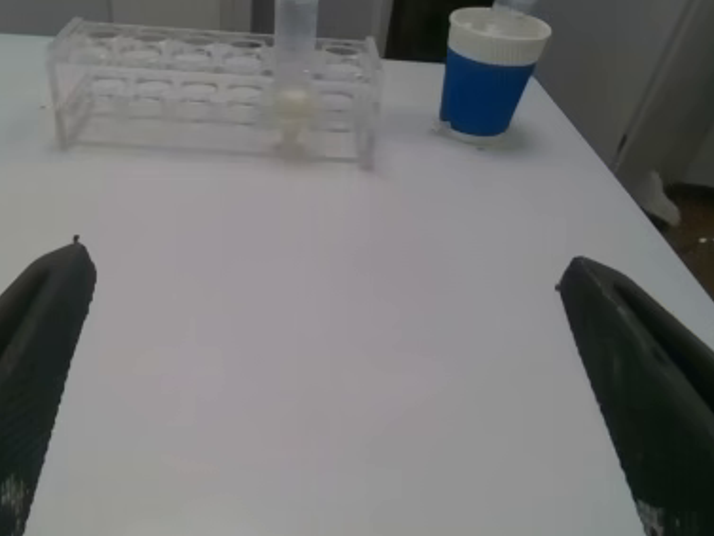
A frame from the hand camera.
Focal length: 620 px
Is the spot at column 463, row 427 in front of the spot at column 358, row 298, as seen from the camera?
yep
How far is the spot at column 385, row 533 from where the picture was taken?
About 241 millimetres from the camera.
From where this photo was taken, how far away is the spot at column 224, row 360?
It's roughly 301 millimetres from the lens.
Could you tell me how far apart the spot at column 463, row 427 and the spot at column 224, row 360 really are?
About 119 millimetres, straight-line.
Which is farther from the spot the photo was taken from, the spot at column 315, row 216 or the spot at column 483, row 313?
Farther: the spot at column 315, row 216
